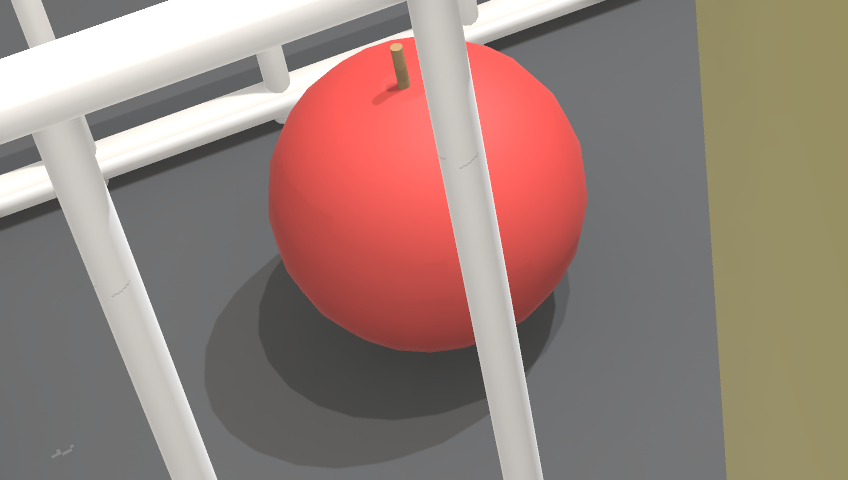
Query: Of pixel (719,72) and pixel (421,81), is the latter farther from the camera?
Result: yes
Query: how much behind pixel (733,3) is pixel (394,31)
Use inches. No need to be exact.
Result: approx. 11 in
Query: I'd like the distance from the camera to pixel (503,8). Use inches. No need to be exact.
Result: approx. 19 in
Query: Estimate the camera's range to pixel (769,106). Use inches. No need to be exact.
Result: approx. 9 in
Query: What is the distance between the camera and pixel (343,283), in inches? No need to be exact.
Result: approx. 15 in
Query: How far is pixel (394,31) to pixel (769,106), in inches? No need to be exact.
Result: approx. 11 in
